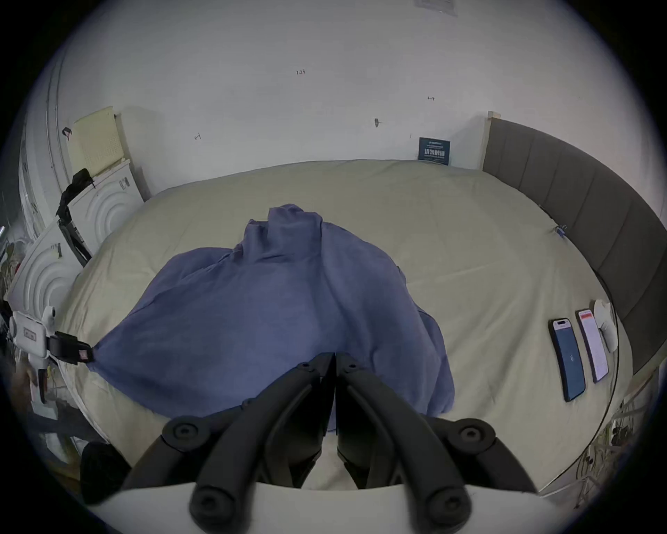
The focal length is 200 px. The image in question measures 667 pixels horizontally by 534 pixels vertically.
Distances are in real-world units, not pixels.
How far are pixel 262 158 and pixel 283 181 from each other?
40.3cm

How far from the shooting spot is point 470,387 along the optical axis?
0.166m

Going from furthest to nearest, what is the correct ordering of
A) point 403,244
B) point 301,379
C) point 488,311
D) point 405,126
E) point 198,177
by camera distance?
point 198,177, point 405,126, point 403,244, point 488,311, point 301,379

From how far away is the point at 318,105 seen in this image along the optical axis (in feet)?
2.342

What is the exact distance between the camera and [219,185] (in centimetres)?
76.1

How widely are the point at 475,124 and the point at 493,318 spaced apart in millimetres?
1061

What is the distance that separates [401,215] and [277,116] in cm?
81.4

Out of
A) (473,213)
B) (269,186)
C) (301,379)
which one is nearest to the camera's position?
(301,379)

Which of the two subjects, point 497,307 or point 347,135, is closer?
point 497,307

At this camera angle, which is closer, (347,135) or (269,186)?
(269,186)

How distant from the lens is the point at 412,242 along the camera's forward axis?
34.8 centimetres

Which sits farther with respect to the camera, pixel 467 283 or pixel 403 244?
pixel 403 244

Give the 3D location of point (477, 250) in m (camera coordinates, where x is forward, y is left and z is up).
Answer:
(0.319, -0.279, 0.032)

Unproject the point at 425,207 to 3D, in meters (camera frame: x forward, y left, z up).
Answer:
(0.444, -0.229, 0.150)

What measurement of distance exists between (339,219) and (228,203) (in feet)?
1.284

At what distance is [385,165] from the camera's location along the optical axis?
0.730 m

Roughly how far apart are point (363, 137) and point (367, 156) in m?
0.102

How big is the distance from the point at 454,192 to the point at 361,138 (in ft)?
1.834

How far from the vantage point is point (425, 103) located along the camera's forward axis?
658 millimetres

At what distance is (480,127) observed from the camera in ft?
2.208

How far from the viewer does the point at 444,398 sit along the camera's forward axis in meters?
0.148

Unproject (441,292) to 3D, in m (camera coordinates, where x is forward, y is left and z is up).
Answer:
(0.265, -0.160, -0.038)

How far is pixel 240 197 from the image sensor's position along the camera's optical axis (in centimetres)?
59.2
